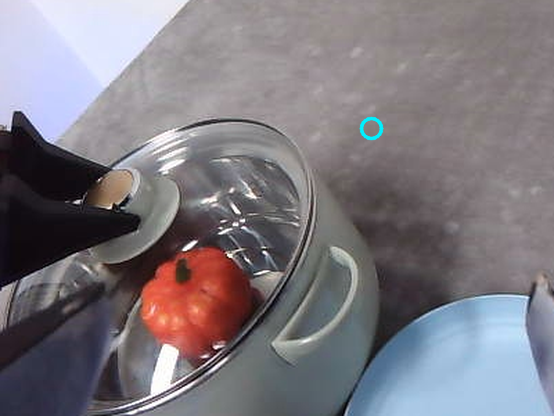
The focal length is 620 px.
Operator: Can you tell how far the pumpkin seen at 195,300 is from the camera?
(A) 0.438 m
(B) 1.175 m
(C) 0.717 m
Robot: A
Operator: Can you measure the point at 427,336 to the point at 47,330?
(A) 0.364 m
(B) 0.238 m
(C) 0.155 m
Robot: A
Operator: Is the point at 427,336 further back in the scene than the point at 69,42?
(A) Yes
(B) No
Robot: B
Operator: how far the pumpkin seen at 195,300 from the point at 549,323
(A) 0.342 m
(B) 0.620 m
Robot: A
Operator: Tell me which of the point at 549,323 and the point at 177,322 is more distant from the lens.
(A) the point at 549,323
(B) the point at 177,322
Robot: B
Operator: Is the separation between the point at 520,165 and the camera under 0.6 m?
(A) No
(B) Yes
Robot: B
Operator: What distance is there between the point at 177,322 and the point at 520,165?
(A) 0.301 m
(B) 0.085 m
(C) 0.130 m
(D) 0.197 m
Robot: A
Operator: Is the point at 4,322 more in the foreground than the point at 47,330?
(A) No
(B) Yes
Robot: A
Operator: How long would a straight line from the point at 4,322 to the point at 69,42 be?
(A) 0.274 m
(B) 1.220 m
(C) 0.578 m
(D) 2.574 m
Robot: B
